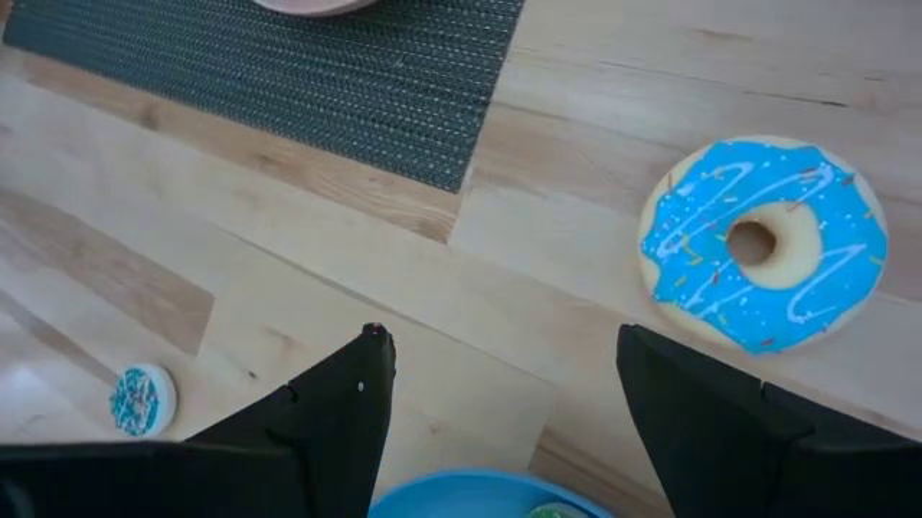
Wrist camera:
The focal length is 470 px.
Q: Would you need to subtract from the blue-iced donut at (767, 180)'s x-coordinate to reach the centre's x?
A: yes
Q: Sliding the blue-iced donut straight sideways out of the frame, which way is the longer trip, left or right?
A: left
